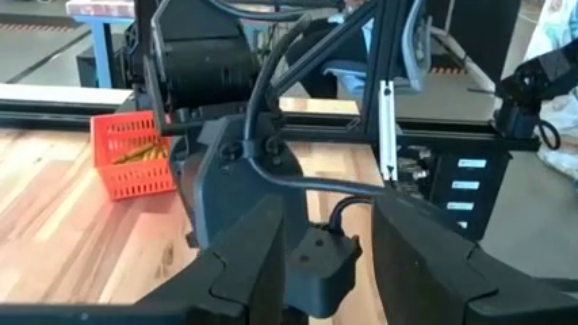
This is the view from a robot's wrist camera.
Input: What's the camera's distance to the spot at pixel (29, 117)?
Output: 71.2 centimetres
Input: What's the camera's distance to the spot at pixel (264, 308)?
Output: 7.2 centimetres
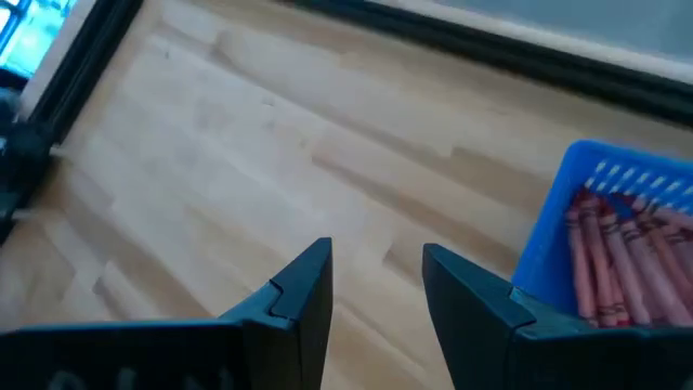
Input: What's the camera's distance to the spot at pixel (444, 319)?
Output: 8.8 centimetres
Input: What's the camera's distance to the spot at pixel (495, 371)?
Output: 6.5 centimetres
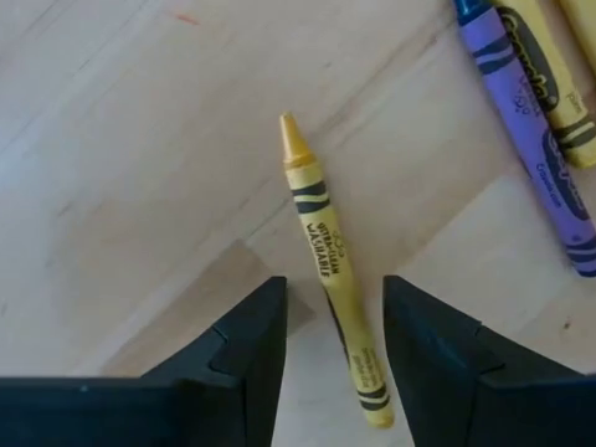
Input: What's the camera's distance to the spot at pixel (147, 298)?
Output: 10.0 centimetres
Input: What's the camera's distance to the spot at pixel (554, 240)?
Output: 11.1 centimetres
